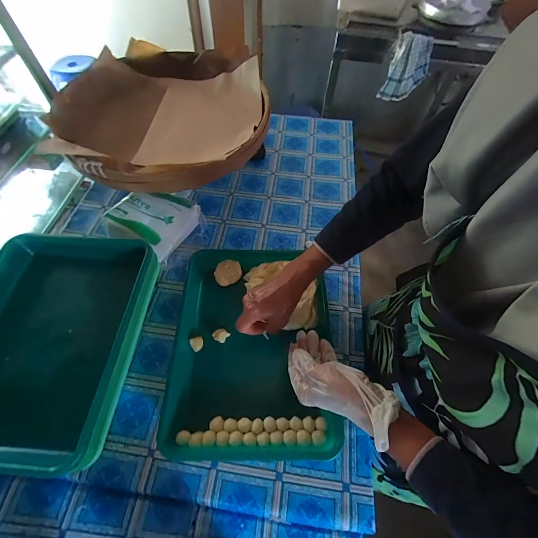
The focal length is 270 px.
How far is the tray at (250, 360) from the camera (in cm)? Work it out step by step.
Edge pixels: (251, 250), (251, 460)
Physical span ≈ 38.7 cm
Span in pixels = 460 - 250 = 210 px
Distance from the camera = focal length * physical span / span in pixels = 270 * 38.7 / 210 = 49.8 cm
